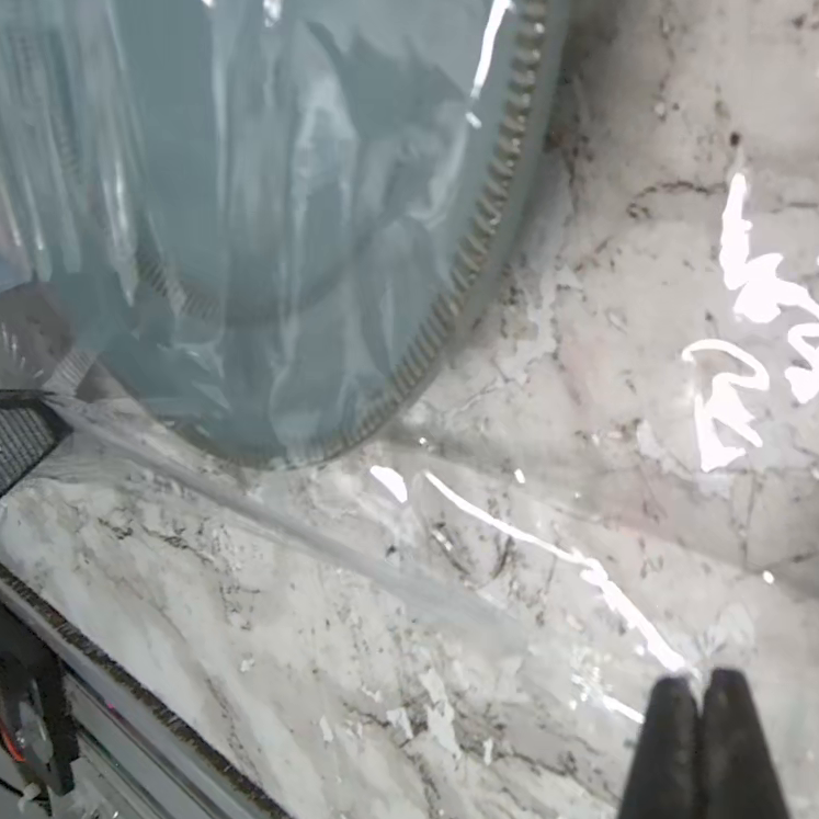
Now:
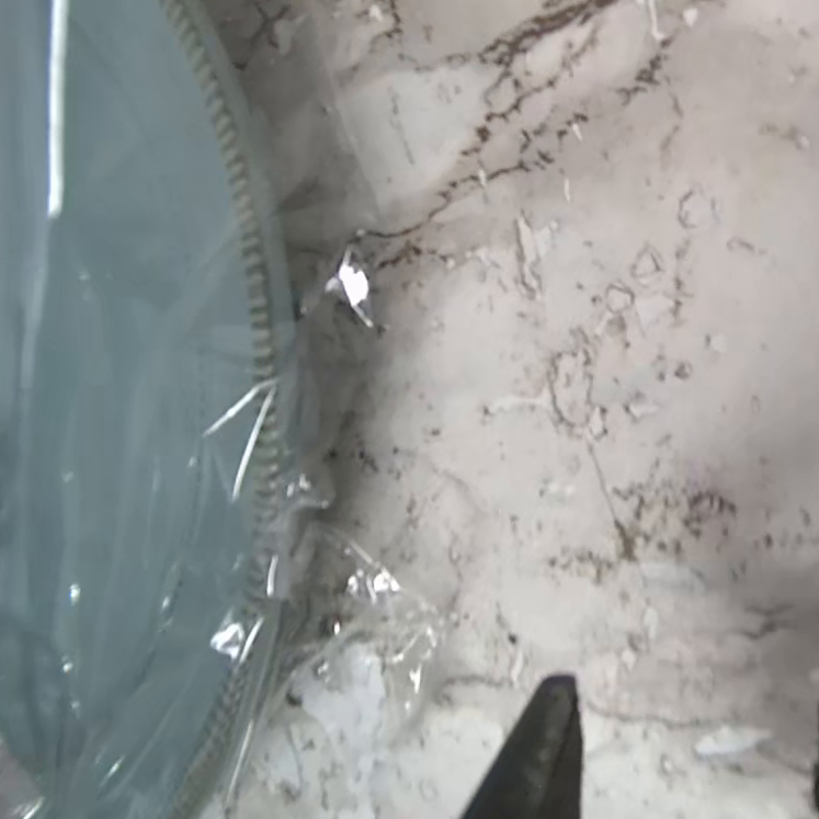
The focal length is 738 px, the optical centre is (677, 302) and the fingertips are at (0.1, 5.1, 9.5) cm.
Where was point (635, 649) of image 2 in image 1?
out of view
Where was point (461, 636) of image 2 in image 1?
[667, 132]
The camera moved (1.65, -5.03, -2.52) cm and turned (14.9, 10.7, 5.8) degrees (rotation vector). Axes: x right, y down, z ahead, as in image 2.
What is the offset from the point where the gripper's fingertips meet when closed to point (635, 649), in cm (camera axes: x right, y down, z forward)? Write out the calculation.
Match in image 1: out of view, so can't triangulate
Estimated depth: about 12.2 cm
Right of the camera: about -0.7 cm
Down from the camera: about 5.4 cm
From the fingertips = (right, down, depth) - fingertips = (-0.7, 5.4, 12.2) - (0.1, 5.1, 9.5) = (-0.8, 0.3, 2.7) cm
Between the fingers? no
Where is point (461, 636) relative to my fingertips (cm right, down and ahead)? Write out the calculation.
Match in image 1: (667, 132)
Lens distortion: small, but non-square pixels can throw off triangulation
Estimated depth: about 13.5 cm
Right of the camera: about -4.0 cm
Down from the camera: about 5.7 cm
From the fingertips = (right, down, depth) - fingertips = (-4.0, 5.7, 13.5) - (0.1, 5.1, 9.5) = (-4.1, 0.6, 4.0) cm
Between the fingers? no
